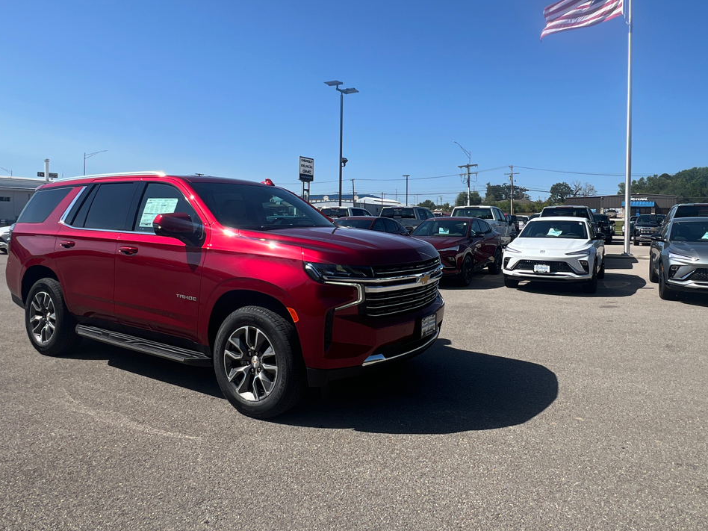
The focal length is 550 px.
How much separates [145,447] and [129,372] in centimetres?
193

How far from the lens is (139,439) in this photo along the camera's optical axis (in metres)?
4.07

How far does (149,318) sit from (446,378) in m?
2.80

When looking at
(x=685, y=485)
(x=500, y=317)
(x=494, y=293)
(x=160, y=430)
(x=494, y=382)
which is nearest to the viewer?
(x=685, y=485)

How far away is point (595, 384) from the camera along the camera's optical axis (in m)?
5.09

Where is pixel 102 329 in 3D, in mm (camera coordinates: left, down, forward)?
(2451, 611, 5561)

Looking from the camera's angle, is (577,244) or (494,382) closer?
(494,382)

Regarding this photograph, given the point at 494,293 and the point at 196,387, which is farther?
the point at 494,293

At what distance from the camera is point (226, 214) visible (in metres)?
4.91

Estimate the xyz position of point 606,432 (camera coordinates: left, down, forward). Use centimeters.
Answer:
(-184, 120, 402)

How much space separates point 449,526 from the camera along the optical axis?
2.92 metres

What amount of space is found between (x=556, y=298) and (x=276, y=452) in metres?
7.72

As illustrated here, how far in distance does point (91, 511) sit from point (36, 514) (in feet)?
0.92

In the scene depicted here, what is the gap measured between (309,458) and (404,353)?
3.82ft

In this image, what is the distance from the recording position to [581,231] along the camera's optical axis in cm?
1156

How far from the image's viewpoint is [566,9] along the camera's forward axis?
63.3 ft

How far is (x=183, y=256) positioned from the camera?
15.7 ft

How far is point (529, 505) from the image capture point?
10.1 feet

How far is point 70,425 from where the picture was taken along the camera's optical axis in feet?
14.2

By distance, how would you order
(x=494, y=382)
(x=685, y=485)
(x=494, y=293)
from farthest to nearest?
(x=494, y=293), (x=494, y=382), (x=685, y=485)

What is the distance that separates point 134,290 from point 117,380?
0.92 m

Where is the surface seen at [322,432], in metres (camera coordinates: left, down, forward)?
(0.22, 1.21, 4.15)

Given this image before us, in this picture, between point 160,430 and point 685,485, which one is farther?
point 160,430
